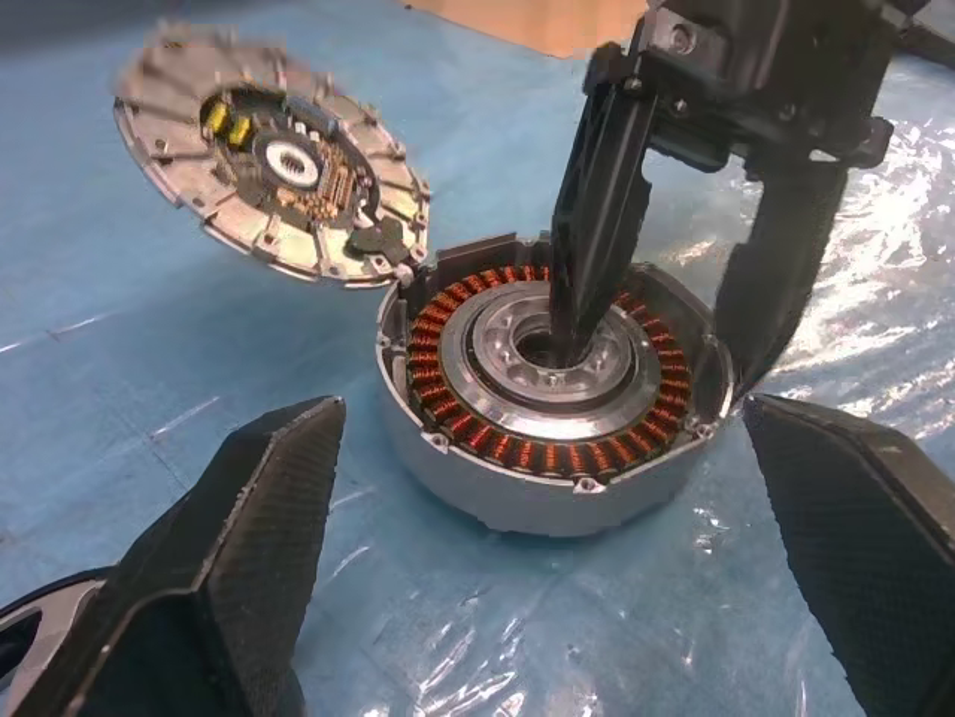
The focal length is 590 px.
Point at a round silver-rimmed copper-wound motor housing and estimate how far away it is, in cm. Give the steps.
Position in the image: (542, 448)
Edge pixels: (380, 370), (731, 404)
Apparent size = √((731 - 380)² + (404 - 370)²) = 353 px
Real size ≈ 8.7 cm
Depth = focal length × real size / apparent size = 590 × 8.7 / 353 = 14.5 cm
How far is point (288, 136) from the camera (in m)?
0.176
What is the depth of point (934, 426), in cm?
18.6
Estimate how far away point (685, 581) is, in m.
0.144
